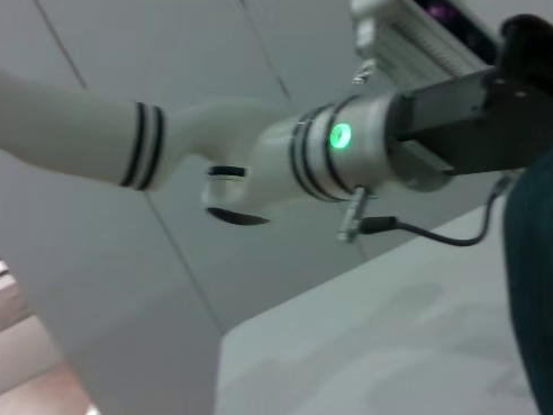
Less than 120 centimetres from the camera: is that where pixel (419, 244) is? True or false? True.
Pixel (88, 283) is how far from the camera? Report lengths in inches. 54.9 inches.
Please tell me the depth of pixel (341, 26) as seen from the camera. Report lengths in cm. 131.8 centimetres.
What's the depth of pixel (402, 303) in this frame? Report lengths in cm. 59.4 centimetres.
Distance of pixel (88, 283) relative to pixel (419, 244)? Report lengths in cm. 86.5 centimetres.
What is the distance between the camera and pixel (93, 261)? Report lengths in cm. 138.4 centimetres.
